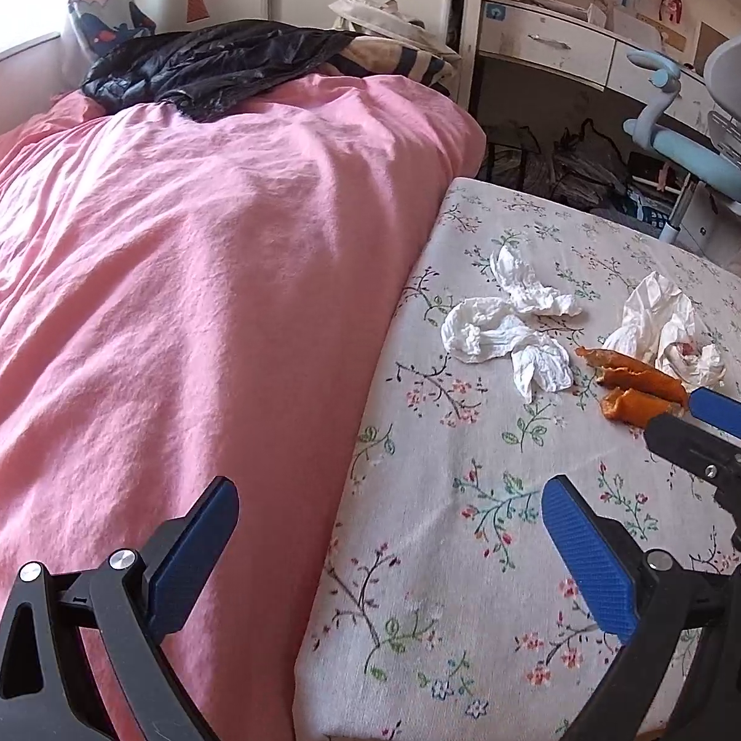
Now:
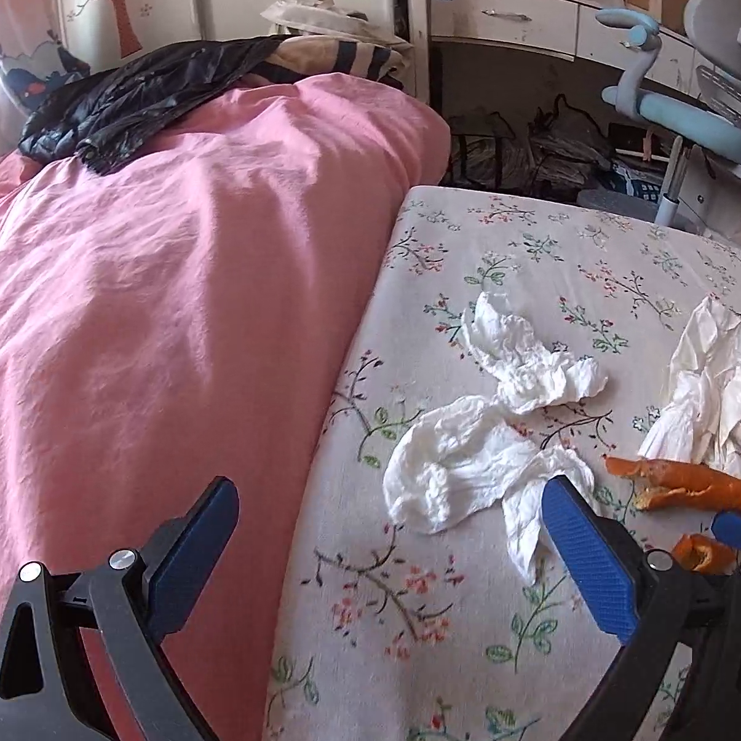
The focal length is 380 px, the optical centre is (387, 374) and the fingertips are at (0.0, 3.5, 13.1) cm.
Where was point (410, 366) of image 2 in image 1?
[455, 279]
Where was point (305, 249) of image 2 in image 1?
[390, 203]
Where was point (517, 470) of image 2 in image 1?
[521, 337]
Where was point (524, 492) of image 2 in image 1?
[525, 350]
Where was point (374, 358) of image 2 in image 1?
[433, 271]
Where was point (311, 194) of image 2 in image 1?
[391, 167]
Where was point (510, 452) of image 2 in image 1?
[517, 329]
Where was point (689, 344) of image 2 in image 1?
[638, 298]
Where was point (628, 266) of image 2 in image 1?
[610, 254]
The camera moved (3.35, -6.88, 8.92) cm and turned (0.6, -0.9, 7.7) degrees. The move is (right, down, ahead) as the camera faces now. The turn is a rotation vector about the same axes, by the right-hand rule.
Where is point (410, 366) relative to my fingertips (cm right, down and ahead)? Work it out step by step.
Match in image 1: (455, 279)
Lens distortion: small
Without the rotation = (455, 279) rotated by (-0.6, 0.9, -7.7) degrees = (448, 274)
Parallax in y = 274 − 366 = -92 px
Pixels from centre = 274 − 374 = -100 px
Depth = (focal length × move down − pixels from centre × move ahead) / parallax = (380 × (-6.88) − (-100) × 8.92) / (-92) = (-2614.4 − (-892)) / (-92) = -1722.4 / (-92) = 18.7 cm
Right of the camera = (x − centre x) × depth / focal length = (410 − 387) × 18.7 / 380 = 1.1 cm
Down from the camera = (y − centre y) × depth / focal length = (366 − 374) × 18.7 / 380 = -0.4 cm
From the fingertips = (right, down, depth) − fingertips = (1.1, -0.4, 18.7) − (0.0, 3.5, 13.1) = (1.1, -3.9, 5.6) cm
Between the fingers? no
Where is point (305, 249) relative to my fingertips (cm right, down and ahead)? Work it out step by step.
Match in image 1: (390, 203)
Lens distortion: small
Without the rotation = (390, 203) rotated by (-0.6, 0.9, -7.7) degrees = (373, 209)
Parallax in x = 373 − 305 = 68 px
Pixels from centre = 373 − 387 = -14 px
Depth = (focal length × move right − pixels from centre × move ahead) / parallax = (380 × 3.35 − (-14) × 8.92) / 68 = (1273 − (-124.88)) / 68 = 1397.88 / 68 = 20.6 cm
Right of the camera ≈ -4.7 cm
Down from the camera ≈ -7.1 cm
From the fingertips = (right, down, depth) − fingertips = (-4.7, -7.1, 20.6) − (0.0, 3.5, 13.1) = (-4.7, -10.6, 7.5) cm
Between the fingers? no
